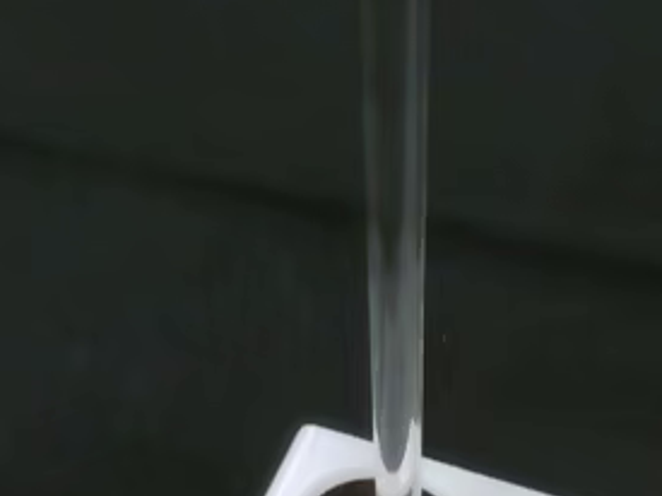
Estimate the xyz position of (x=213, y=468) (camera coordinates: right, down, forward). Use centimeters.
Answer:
(-3.2, 5.9, 39.4)

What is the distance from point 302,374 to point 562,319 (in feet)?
0.25

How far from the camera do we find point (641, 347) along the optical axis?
0.43 meters

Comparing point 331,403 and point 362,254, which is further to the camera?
point 362,254

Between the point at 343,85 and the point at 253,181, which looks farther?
the point at 343,85

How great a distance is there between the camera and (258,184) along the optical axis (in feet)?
1.58

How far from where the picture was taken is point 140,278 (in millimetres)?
450

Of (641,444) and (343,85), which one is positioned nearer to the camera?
(641,444)

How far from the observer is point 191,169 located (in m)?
0.49

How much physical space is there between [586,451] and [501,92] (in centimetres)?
16.2

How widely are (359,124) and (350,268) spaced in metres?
0.07

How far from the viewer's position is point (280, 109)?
514mm

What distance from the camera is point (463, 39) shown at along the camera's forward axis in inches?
21.42

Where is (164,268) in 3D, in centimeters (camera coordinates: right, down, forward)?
(-5.1, 0.6, 45.3)

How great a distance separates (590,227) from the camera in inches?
18.27

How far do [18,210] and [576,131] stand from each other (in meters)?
0.19

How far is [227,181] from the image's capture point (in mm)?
484

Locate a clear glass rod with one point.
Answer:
(393, 128)
